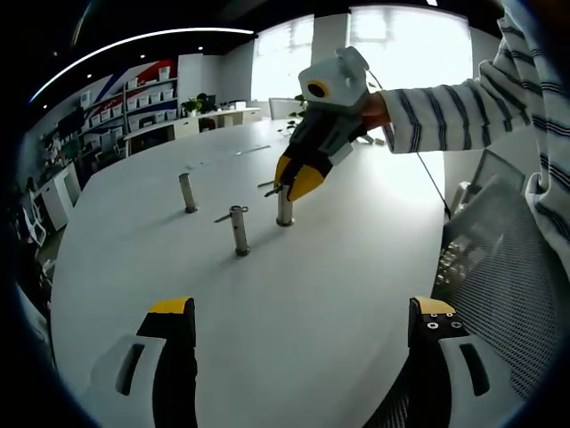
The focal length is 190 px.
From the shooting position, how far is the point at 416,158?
0.73 m

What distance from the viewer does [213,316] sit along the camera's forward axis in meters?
0.15

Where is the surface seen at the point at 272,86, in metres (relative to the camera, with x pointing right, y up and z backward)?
(-0.516, 2.694, -3.133)

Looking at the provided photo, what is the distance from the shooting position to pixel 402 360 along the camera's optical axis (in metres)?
0.12

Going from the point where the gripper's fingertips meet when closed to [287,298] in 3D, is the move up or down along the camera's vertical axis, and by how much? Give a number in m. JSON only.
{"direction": "down", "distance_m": 0.023}

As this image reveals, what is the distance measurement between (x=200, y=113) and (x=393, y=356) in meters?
3.93

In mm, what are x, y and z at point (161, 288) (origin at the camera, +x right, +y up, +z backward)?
(-158, -81, -164)

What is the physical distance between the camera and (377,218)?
303 mm

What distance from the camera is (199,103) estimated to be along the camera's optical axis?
2.44m

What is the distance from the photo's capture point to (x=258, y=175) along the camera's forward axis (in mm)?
415

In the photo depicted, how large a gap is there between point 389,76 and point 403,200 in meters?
2.48

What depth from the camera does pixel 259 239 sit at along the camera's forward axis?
247mm

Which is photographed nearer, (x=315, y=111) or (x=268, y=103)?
(x=315, y=111)

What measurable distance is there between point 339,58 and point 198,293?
30.7 centimetres

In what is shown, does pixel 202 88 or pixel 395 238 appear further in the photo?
pixel 202 88

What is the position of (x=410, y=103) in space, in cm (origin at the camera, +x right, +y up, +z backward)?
(16.2, 16.5, -19.9)

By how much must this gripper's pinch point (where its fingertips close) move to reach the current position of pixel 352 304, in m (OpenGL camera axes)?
(0.052, -0.031, -0.059)

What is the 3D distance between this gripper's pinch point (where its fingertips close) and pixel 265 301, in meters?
0.07

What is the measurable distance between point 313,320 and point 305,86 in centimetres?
25.4

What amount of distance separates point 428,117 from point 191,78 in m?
5.66

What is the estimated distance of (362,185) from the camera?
0.41 m

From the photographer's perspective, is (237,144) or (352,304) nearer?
(352,304)

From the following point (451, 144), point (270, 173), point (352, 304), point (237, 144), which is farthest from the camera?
point (237, 144)

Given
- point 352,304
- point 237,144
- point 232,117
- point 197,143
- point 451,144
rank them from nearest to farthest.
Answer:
point 352,304, point 451,144, point 237,144, point 197,143, point 232,117

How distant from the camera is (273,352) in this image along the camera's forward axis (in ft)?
0.43

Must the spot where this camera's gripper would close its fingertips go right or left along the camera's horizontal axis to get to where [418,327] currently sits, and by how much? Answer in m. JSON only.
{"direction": "right", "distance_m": 0.056}

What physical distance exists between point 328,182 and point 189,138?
32.13 inches
